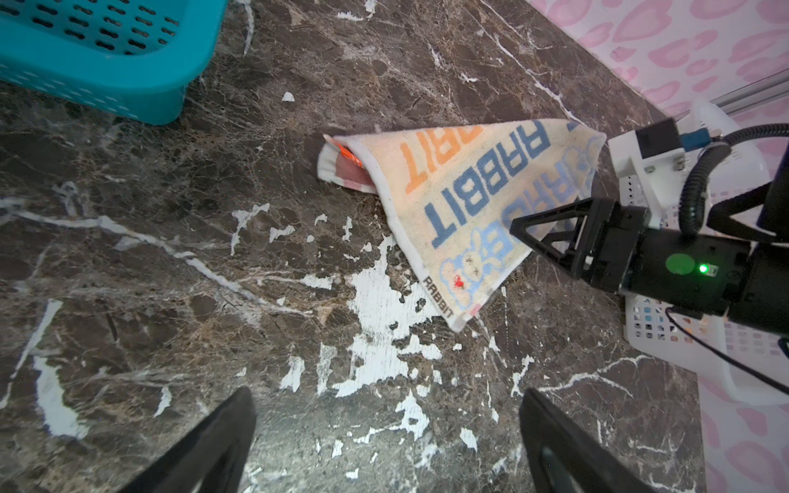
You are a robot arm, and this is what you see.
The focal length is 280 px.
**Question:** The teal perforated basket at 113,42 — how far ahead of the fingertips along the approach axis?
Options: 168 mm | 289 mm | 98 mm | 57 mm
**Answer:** 168 mm

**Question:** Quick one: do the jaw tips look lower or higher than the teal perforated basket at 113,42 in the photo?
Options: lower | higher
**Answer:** lower

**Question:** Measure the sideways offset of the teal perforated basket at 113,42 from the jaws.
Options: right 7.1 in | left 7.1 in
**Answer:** left 7.1 in

